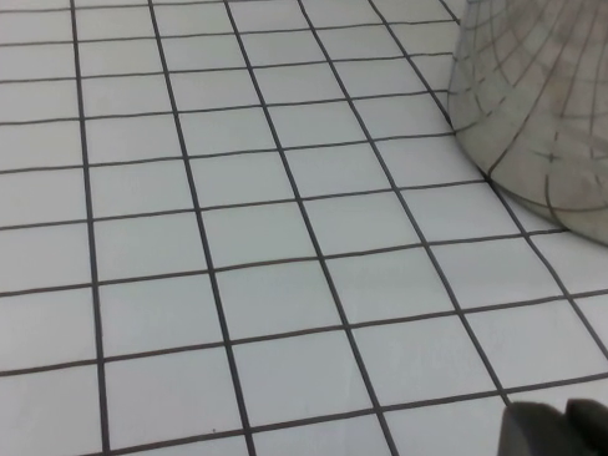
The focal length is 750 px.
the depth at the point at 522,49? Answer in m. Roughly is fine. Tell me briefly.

The distance from the camera to the point at 522,49 is 0.31m.

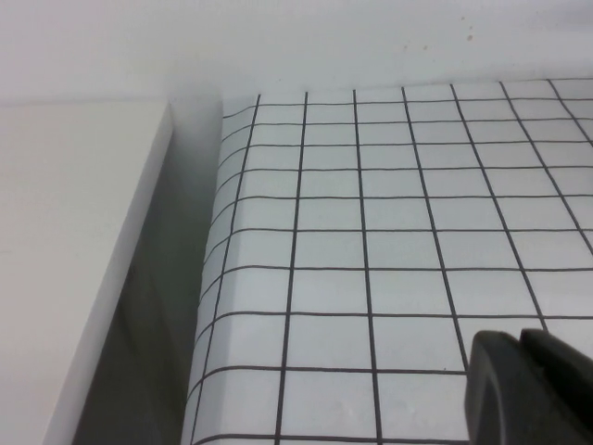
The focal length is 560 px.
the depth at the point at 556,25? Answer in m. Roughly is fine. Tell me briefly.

The distance from the camera to the point at 556,25 is 0.49m.

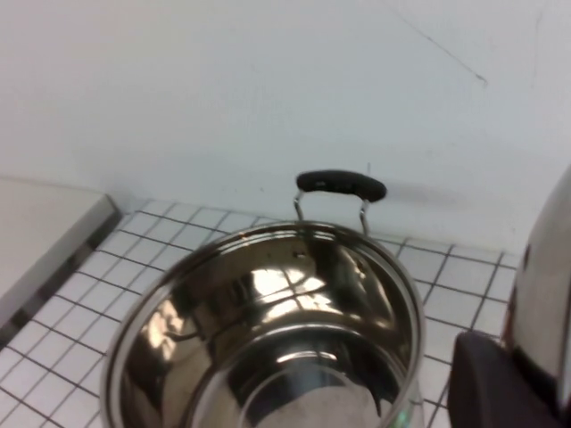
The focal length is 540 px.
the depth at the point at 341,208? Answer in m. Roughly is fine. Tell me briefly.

The distance from the camera to the point at 341,208 is 0.61m.

